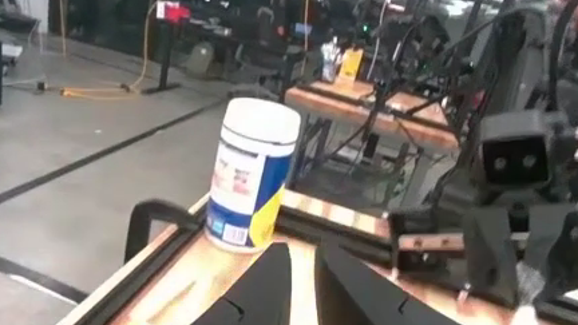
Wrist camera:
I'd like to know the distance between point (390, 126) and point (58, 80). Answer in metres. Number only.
3.51
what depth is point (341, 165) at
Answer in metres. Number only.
3.16
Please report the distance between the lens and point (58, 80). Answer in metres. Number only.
4.09
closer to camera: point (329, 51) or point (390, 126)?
point (390, 126)
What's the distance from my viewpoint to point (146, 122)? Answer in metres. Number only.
3.68
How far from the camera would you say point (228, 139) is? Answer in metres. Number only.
0.60
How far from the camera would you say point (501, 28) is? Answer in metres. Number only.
0.59
